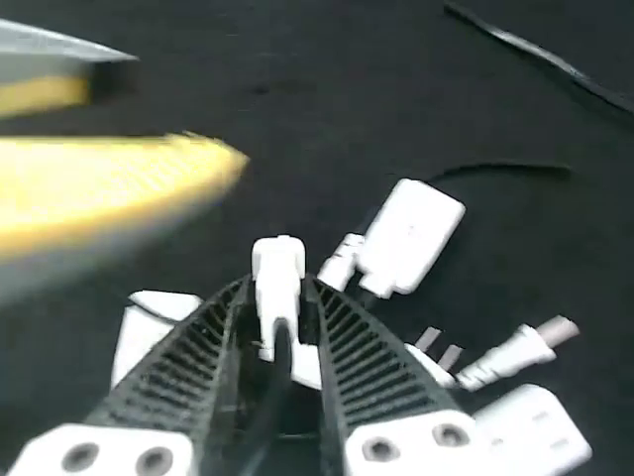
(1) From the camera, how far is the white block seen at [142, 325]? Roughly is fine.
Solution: 204 millimeters.
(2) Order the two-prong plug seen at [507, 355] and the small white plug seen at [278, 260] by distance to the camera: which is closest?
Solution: The small white plug.
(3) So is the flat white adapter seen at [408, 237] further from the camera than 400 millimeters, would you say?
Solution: No.
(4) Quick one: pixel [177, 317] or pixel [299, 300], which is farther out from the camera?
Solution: Pixel [177, 317].
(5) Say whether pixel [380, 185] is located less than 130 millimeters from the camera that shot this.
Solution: No.
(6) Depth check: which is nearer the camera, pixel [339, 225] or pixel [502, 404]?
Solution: Pixel [502, 404].
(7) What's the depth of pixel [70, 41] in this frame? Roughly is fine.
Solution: 128 millimeters.
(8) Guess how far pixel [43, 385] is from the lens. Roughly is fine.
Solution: 215 millimeters.
